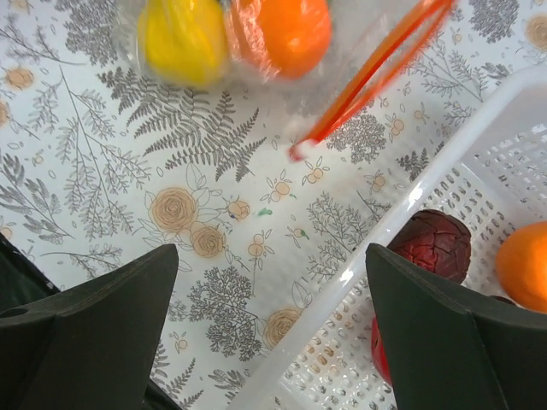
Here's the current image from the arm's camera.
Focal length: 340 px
* **L/R offset from the jaws to the white basket @ 445,171:** Right by 112 mm
* **jaw tips to the white basket @ 445,171 forward along the gripper's pointing direction:** 76 mm
